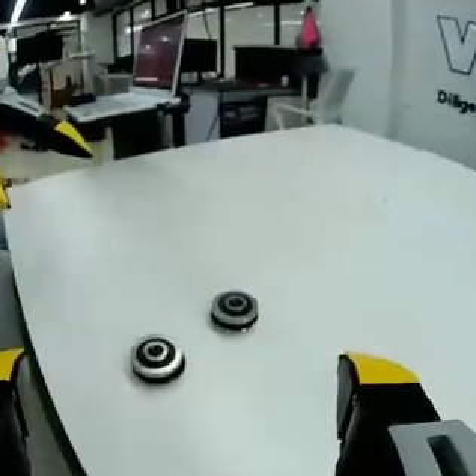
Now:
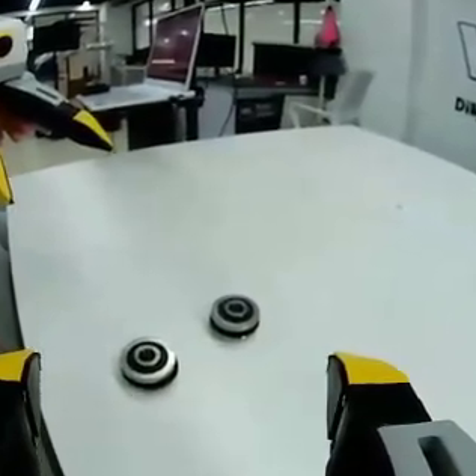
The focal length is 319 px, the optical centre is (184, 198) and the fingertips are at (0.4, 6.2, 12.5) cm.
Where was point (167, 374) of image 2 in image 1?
[174, 368]
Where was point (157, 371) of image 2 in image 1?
[165, 366]
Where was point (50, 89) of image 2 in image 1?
[32, 102]
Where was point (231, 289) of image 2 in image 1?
[229, 286]
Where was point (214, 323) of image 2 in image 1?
[215, 317]
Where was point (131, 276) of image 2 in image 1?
[132, 277]
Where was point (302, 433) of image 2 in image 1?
[304, 424]
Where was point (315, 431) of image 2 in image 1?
[321, 425]
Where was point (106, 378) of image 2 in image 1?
[117, 374]
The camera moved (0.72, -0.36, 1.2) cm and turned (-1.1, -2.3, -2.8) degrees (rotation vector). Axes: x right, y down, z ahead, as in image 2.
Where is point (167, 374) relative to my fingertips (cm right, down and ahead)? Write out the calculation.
Match in image 1: (174, 368)
Lens distortion: too large to triangulate
Depth by eye ≈ 20.3 cm
Right of the camera ≈ -1.2 cm
Down from the camera ≈ 12.5 cm
From the fingertips = (right, down, depth) - fingertips = (-1.2, 12.5, 20.3) - (0.4, 6.2, 12.5) = (-1.6, 6.3, 7.8) cm
Would closing now pinch that exact spot? no
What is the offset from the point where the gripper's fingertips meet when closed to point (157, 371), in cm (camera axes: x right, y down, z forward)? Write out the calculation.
Match in image 1: (165, 366)
Lens distortion: too large to triangulate
Depth by eye ≈ 20.2 cm
Right of the camera ≈ -1.9 cm
Down from the camera ≈ 12.2 cm
From the fingertips = (right, down, depth) - fingertips = (-1.9, 12.2, 20.2) - (0.4, 6.2, 12.5) = (-2.3, 6.0, 7.7) cm
Would closing now pinch that exact spot? no
